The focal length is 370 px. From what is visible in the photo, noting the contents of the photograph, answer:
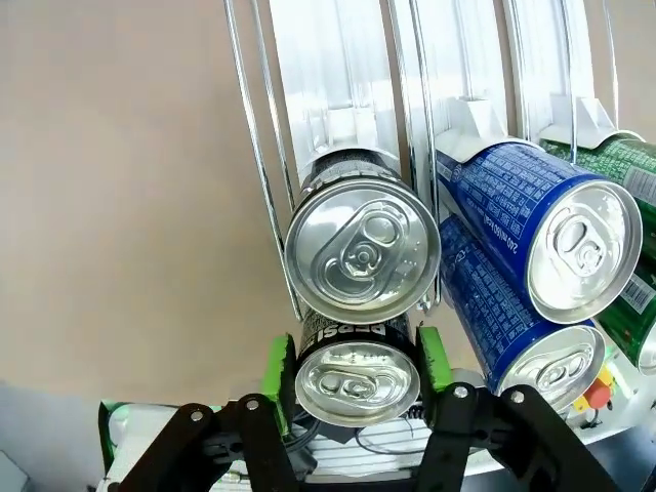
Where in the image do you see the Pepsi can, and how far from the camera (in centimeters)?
[356,382], 14.0 centimeters

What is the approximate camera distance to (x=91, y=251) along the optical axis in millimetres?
262

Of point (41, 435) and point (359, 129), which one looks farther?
point (41, 435)

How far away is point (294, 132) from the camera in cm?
21.6

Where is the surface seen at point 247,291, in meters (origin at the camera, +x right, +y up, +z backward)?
(-0.060, -0.031, -0.272)

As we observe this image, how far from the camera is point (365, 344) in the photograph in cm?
13.5

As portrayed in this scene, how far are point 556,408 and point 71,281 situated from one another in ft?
1.181

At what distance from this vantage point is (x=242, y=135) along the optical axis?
22.4 centimetres

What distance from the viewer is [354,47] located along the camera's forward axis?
0.194m

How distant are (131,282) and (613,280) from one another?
1.019 ft

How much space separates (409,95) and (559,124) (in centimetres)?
10.3

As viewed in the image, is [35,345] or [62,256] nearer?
[62,256]

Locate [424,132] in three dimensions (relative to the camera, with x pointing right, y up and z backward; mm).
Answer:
(60, 72, -214)

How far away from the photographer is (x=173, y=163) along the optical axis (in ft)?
0.761

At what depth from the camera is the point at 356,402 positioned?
0.469 feet

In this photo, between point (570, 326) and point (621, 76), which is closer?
point (570, 326)

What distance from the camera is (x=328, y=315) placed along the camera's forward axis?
4.98 inches

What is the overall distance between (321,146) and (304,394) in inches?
5.64
